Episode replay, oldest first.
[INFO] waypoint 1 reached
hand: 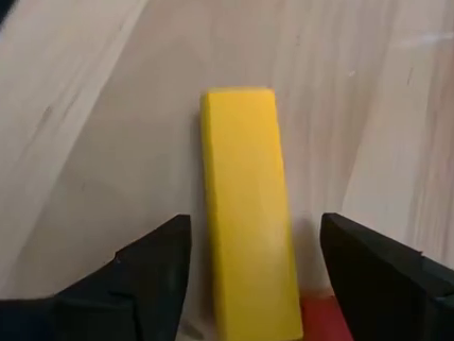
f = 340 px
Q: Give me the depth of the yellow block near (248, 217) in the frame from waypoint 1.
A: 0.100 metres
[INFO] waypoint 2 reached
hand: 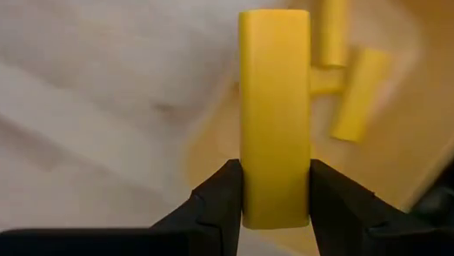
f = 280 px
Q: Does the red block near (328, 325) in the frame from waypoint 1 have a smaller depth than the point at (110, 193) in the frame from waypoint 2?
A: Yep
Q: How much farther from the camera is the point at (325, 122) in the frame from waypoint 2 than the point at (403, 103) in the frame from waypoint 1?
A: 0.109 metres
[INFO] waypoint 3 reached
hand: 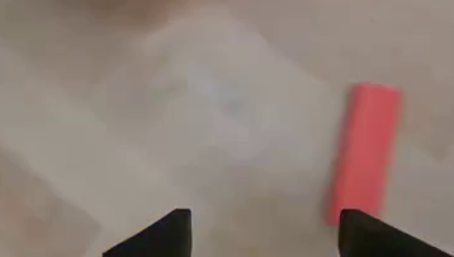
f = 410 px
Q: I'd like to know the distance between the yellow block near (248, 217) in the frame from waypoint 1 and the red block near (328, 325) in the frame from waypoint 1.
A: 0.039 metres
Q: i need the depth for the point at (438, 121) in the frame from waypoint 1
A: 0.129 metres
